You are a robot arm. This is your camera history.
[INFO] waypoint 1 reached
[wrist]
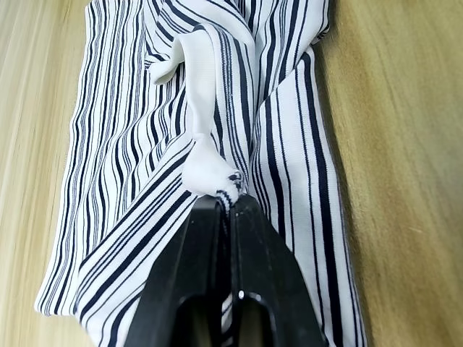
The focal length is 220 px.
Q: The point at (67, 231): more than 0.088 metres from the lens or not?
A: yep
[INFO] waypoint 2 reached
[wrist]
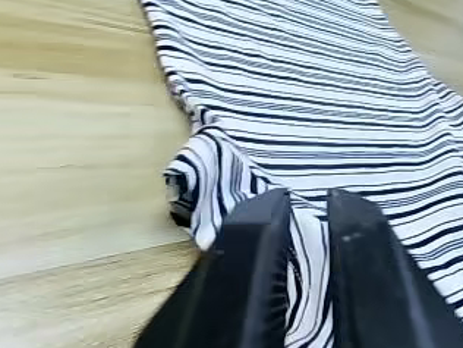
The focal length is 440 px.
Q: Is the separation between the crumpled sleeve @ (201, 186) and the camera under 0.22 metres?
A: yep
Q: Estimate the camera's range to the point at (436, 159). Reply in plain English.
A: 0.301 metres or so.
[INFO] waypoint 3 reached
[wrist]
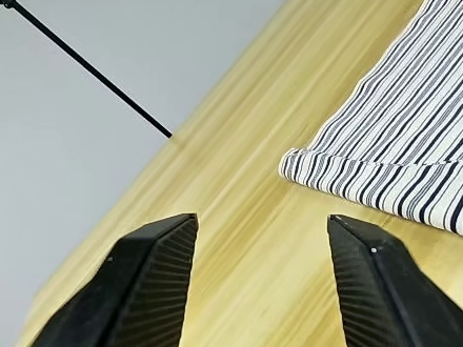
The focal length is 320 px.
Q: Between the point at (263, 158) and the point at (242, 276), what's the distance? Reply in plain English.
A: My estimate is 0.172 metres.
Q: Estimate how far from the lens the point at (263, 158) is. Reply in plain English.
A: Around 0.412 metres.
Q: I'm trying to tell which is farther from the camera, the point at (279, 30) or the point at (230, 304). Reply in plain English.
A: That's the point at (279, 30).
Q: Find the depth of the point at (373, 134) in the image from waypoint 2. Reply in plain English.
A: Depth: 0.283 metres.
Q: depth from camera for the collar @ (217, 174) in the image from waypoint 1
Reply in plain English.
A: Close to 0.094 metres.
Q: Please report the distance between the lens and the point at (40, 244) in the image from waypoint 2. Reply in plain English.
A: 0.144 metres, roughly.
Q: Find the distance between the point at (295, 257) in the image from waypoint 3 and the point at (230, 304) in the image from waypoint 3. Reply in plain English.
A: Around 0.074 metres, point to point.
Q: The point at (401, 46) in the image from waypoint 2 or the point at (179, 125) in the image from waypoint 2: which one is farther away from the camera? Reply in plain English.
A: Probably the point at (401, 46) in the image from waypoint 2.
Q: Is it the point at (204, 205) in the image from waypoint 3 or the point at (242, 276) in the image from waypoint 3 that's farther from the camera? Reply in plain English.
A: That's the point at (204, 205) in the image from waypoint 3.
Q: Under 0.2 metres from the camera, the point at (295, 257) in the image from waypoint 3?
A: nope
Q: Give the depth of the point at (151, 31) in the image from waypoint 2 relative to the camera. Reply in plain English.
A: I'd estimate 0.241 metres.
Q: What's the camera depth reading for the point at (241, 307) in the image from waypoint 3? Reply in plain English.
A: It's roughly 0.260 metres from the lens.
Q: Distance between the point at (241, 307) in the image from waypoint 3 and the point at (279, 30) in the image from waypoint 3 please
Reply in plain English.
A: I'd say 0.706 metres.
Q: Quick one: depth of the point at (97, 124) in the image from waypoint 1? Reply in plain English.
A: 0.219 metres or so.
